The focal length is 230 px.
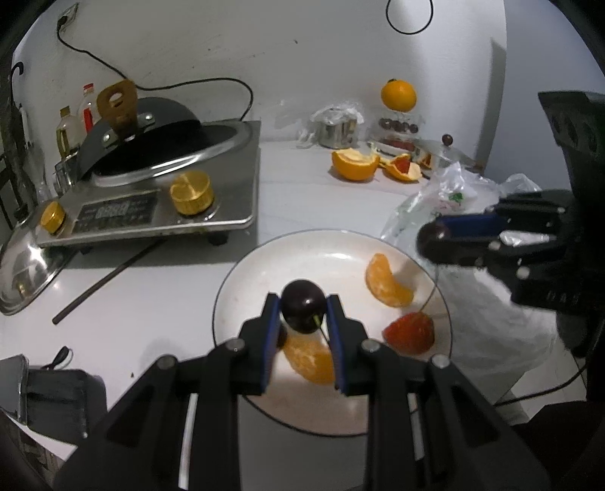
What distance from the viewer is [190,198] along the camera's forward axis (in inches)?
6.86

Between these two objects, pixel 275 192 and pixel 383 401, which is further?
pixel 275 192

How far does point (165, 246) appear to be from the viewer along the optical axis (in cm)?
25.7

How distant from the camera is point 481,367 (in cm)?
14.0

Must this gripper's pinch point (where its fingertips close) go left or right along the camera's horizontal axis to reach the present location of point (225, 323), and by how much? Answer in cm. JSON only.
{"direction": "left", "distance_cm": 5.5}

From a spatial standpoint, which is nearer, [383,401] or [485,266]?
[383,401]

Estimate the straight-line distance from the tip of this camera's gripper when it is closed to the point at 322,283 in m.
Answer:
0.086

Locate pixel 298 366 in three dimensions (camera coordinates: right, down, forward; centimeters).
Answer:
(-0.1, 8.0, 13.5)

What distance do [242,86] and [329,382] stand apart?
0.643 metres

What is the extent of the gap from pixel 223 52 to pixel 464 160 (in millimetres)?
660

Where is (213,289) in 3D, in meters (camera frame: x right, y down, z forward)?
(-0.085, 0.045, 0.212)

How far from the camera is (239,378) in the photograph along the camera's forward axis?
6.6cm

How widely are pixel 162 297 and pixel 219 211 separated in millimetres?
106

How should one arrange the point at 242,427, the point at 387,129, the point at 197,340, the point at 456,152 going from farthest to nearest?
the point at 387,129 → the point at 456,152 → the point at 197,340 → the point at 242,427

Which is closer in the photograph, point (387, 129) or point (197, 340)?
point (197, 340)

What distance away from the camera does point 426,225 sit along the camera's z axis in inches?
5.71

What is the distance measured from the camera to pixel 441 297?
0.548 ft

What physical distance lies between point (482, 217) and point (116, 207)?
336 millimetres

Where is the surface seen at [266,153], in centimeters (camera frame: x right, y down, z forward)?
(-8.3, -21.8, 52.4)

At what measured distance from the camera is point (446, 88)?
57.5 centimetres

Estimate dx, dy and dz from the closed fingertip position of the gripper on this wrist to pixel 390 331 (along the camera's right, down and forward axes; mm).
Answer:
(69, 32, 28)

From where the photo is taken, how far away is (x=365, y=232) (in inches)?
11.53

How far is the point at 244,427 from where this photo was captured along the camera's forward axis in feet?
0.386

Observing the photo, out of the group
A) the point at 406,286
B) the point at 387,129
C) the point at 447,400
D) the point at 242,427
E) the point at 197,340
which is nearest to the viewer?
the point at 447,400

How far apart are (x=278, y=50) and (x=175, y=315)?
0.635 m

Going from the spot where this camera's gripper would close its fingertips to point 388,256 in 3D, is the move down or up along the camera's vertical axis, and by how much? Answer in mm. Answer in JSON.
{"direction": "up", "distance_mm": 22}

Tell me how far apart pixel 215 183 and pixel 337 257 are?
14.2 centimetres
